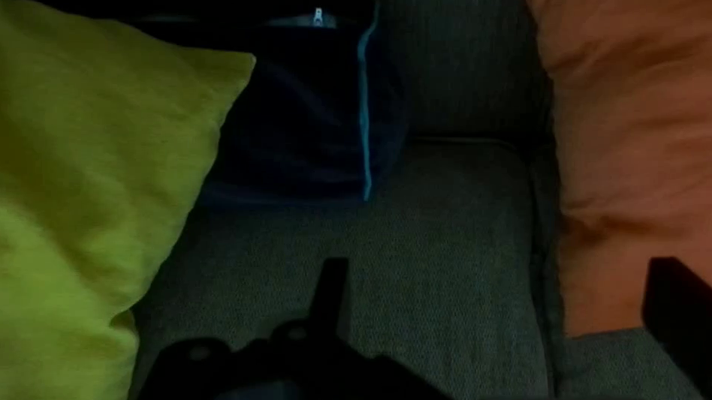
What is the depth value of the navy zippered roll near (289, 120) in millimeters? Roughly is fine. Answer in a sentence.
That's 401mm.
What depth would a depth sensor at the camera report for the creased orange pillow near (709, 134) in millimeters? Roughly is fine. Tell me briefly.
About 318mm from the camera.
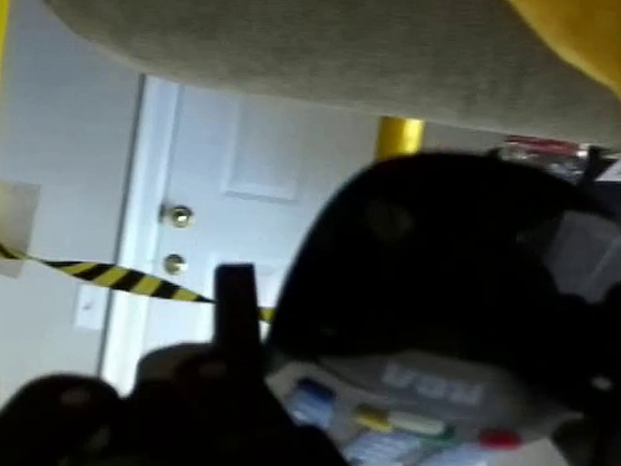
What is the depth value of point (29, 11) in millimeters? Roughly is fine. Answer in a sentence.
That's 2315mm.
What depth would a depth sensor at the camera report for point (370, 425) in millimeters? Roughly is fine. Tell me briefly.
About 160mm from the camera.
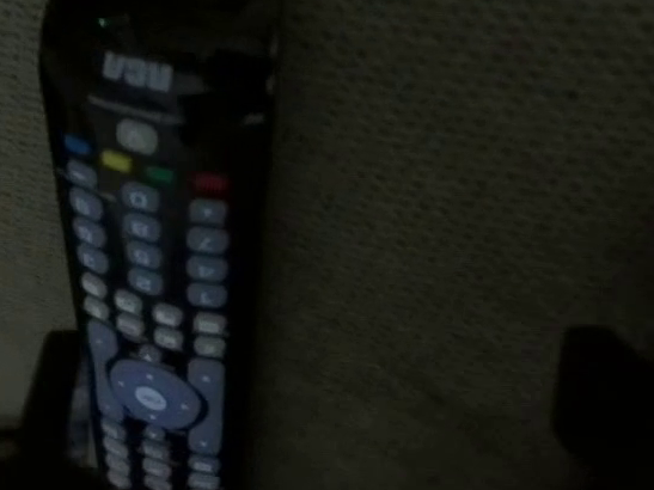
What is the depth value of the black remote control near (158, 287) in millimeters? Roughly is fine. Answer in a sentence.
That's 193mm.
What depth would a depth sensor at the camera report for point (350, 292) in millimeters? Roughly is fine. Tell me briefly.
About 215mm from the camera.
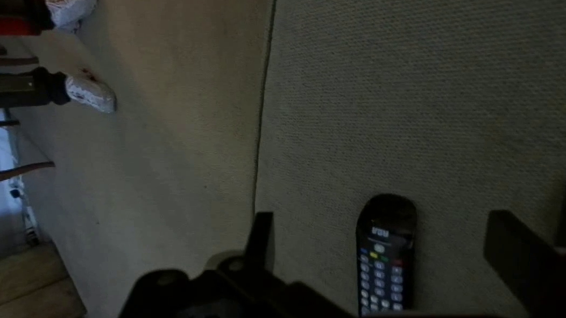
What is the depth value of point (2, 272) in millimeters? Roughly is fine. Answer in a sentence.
That's 2616mm.
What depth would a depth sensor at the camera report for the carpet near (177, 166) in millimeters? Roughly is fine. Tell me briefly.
About 1408mm from the camera.
